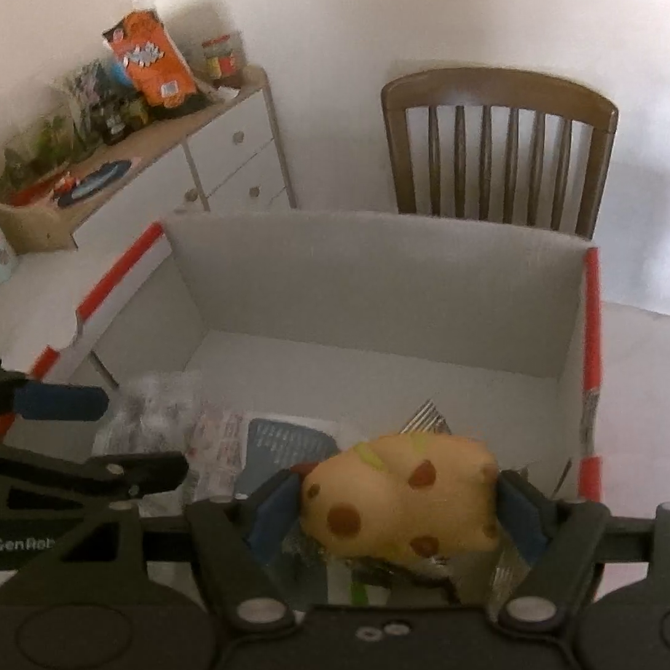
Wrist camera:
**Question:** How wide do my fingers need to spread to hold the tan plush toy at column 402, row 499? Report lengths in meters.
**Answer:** In reality, the tan plush toy at column 402, row 499 is 0.038 meters wide.

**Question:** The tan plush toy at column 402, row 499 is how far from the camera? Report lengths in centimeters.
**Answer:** The tan plush toy at column 402, row 499 sits 12.5 centimeters from the camera.

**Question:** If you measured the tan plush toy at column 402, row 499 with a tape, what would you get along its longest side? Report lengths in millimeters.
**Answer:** The longest visible dimension of the tan plush toy at column 402, row 499 is 56 millimeters.

